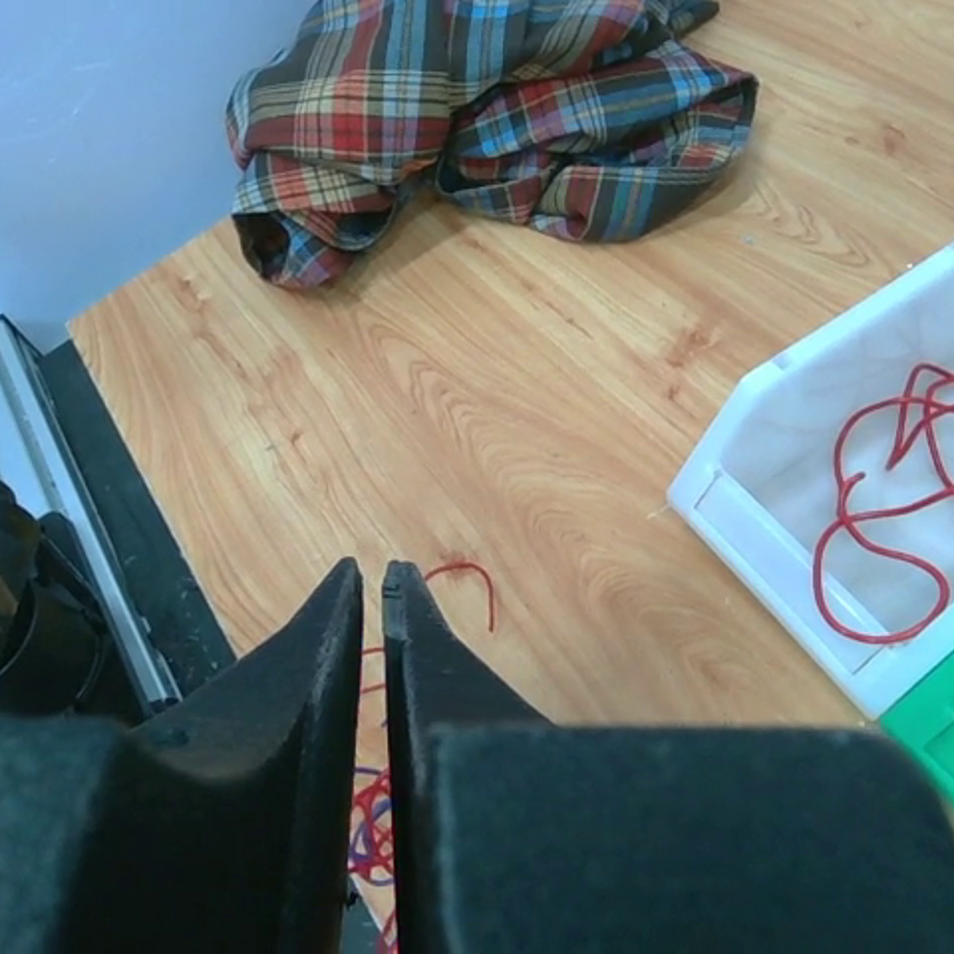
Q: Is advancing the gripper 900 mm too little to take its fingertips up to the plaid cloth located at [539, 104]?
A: No
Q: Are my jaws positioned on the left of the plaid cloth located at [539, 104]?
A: Yes
